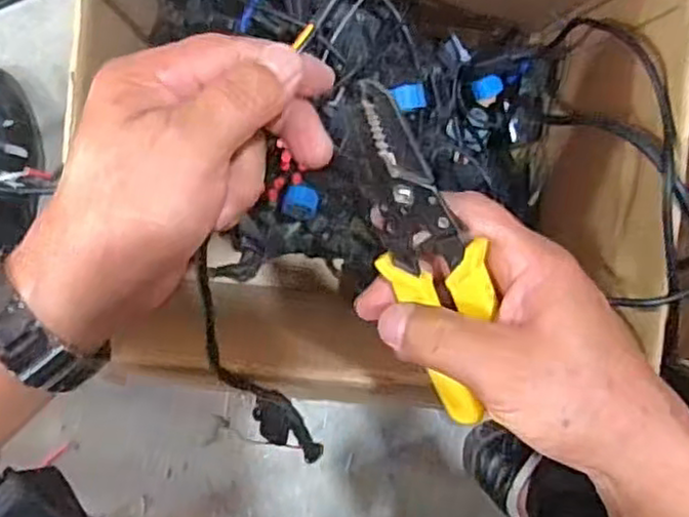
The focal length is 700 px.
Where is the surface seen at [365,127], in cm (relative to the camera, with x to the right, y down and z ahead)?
(0.9, -5.6, 29.5)

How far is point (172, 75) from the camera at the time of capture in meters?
0.26

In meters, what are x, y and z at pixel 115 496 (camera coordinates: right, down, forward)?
(-0.241, 0.249, 0.769)

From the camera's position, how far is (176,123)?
9.46 inches

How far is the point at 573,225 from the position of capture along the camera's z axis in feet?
2.05

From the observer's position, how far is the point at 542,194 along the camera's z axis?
0.69 m

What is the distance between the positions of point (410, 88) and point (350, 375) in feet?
0.80

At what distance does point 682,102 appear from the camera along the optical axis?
46.1cm

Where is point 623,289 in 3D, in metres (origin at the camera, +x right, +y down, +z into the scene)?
(0.207, 0.022, 0.521)

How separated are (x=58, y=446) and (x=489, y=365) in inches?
24.08

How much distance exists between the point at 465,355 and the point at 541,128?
482 mm

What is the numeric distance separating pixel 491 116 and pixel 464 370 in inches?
18.49

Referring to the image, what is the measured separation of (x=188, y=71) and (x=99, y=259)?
0.254 ft

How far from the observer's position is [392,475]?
78.9cm

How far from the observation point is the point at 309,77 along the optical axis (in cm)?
28.7

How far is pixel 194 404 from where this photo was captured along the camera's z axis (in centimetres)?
75.3

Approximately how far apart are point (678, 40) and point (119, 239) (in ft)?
1.33

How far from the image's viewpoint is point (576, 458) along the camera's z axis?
27.7 centimetres

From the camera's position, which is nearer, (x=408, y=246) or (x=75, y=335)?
(x=75, y=335)
